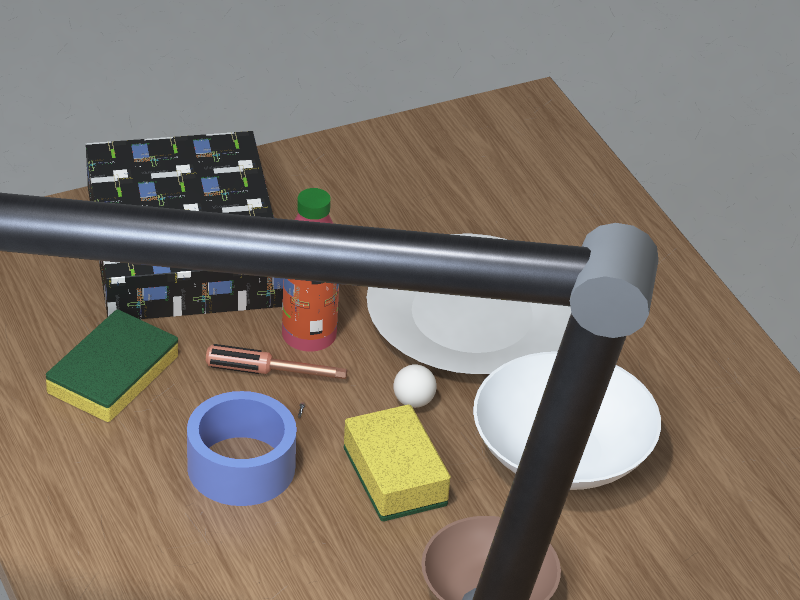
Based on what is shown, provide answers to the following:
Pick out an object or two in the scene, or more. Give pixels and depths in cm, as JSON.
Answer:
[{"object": "screwdriver", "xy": [263, 362], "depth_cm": 220.7}, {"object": "sponge", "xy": [396, 462], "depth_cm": 208.9}]

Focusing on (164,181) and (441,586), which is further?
(164,181)

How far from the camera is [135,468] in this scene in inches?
83.45

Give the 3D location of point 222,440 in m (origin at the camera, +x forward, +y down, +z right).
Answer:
(2.152, 0.127, -0.161)

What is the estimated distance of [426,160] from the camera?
97.63 inches

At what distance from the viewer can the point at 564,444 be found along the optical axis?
65.24 inches

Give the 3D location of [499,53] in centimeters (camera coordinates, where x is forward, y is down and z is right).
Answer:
(416.3, -43.3, 17.5)

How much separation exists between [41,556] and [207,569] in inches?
5.63

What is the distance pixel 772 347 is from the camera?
2287 millimetres

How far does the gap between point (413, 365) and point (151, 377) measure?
0.243 m

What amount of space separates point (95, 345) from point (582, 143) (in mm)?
607

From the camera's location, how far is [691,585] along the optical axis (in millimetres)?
2048

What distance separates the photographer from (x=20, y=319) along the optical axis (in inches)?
89.01

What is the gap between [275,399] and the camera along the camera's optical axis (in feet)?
6.977

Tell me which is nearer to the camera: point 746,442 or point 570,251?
point 570,251

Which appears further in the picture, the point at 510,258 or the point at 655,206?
the point at 655,206

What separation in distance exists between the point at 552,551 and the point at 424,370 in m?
0.239

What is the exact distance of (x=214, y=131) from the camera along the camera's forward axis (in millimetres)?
3951
